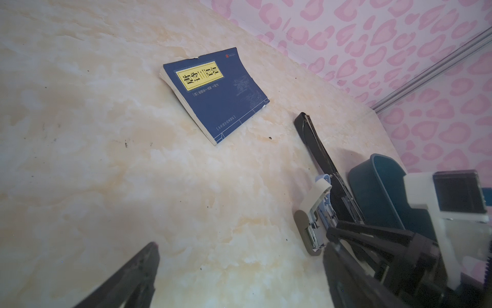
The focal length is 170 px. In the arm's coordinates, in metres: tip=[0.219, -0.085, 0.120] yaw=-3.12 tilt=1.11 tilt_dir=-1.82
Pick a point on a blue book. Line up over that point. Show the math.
Blue book: at (219, 94)
Where the gripper would land: (183, 263)
Gap right in the picture ≈ 0.016 m
Gap up in the picture ≈ 0.235 m
Picture right, in the arm's axes = (cos(yaw), sin(yaw)) = (cos(-3.12), sin(-3.12)) = (-1.000, -0.022)
Picture up, in the arm's axes = (-sin(yaw), cos(yaw)) = (0.022, -1.000)
Move = gap right × picture right + gap up × picture up = 0.016 × (-1.000, -0.022) + 0.235 × (0.022, -1.000) = (-0.011, -0.235) m
New position = tip + move = (0.219, -0.085) + (-0.011, -0.235) = (0.208, -0.320) m
Distance to move = √((-0.011)² + (-0.235)²) = 0.235 m
Lined up to begin with (within 0.02 m)? 0.235 ≥ 0.02, so no
